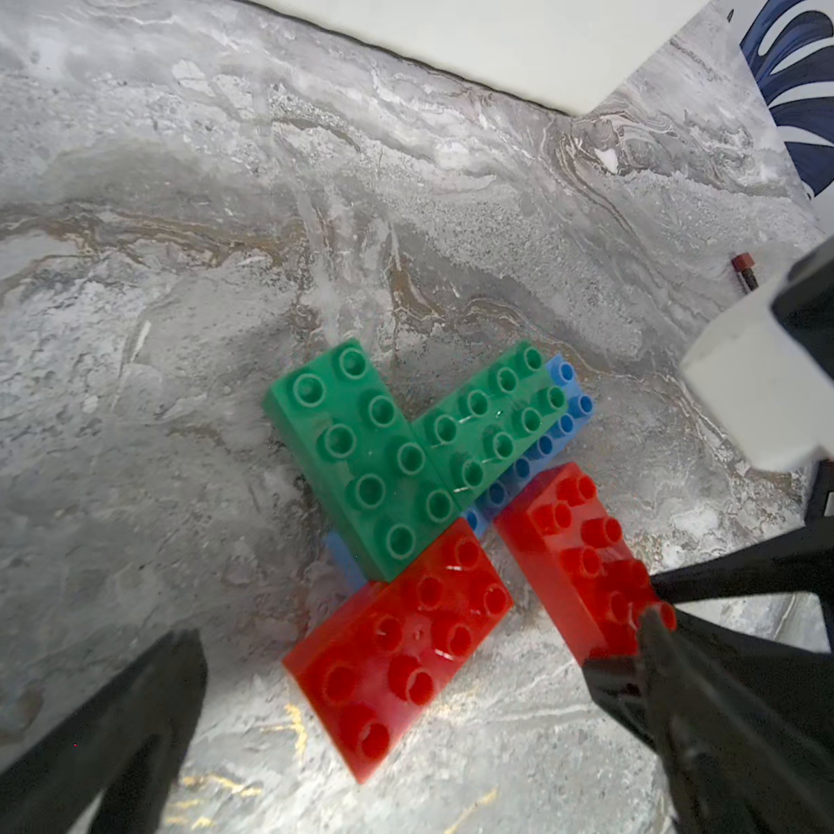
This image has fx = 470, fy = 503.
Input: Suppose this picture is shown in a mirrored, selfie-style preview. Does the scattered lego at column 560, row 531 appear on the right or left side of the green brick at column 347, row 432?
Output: Left
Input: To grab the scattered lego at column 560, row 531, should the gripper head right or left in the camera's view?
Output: Right
